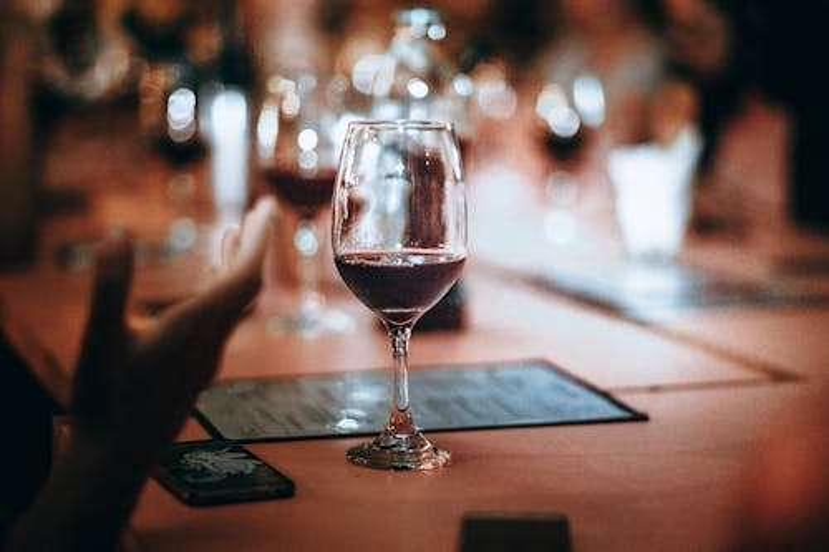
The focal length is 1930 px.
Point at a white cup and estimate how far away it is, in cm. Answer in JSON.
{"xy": [654, 194], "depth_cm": 200.5}
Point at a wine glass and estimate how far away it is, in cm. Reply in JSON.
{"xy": [398, 251], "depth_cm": 106.7}
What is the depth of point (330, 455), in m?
1.085
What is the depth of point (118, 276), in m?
0.878
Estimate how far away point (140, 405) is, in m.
0.904
